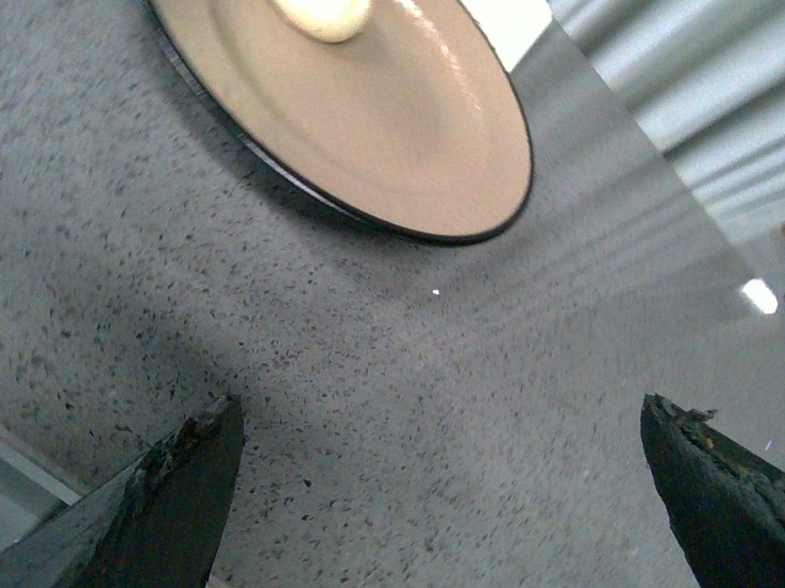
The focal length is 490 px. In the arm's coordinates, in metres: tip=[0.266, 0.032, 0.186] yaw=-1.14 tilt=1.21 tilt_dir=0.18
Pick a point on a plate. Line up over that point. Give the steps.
Plate: at (396, 123)
Going straight down, the gripper lands at: (255, 499)
Error right in the picture ~ 0.030 m
Error up in the picture ~ 0.190 m
Picture right, in the arm's axes = (cos(yaw), sin(yaw)) = (cos(-1.14), sin(-1.14)) = (0.418, -0.909)
Picture up, in the arm's axes = (-sin(yaw), cos(yaw)) = (0.909, 0.418)
Move = error right * picture right + error up * picture up = 0.030 * (0.418, -0.909) + 0.190 * (0.909, 0.418) = (0.185, 0.052) m
Target = tip + move = (0.266, 0.032) + (0.185, 0.052) = (0.451, 0.084) m
Length of the move = sqrt(0.185**2 + 0.052**2) = 0.192 m
Lined up already (within 0.02 m)? 0.192 >= 0.02, so no
